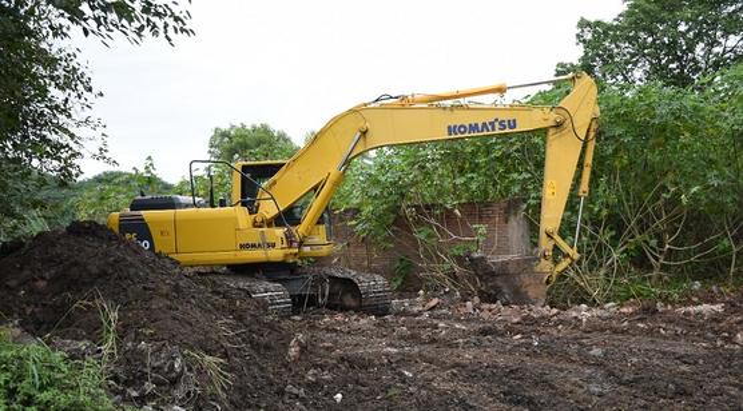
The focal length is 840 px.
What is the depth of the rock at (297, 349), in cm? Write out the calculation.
Opposite edges: (303, 334), (288, 361)
Real size ≈ 23.3 cm
Size in pixels = √((303 − 288)² + (361 − 334)²) = 31 px
Distance = focal length × real size / size in pixels = 840 × 23.3 / 31 = 631.4 cm
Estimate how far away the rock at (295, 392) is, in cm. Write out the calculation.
Opposite edges: (284, 388), (306, 395)
Real size ≈ 15.3 cm
Size in pixels = √((306 − 284)² + (395 − 388)²) = 23 px
Distance = focal length × real size / size in pixels = 840 × 15.3 / 23 = 558.8 cm
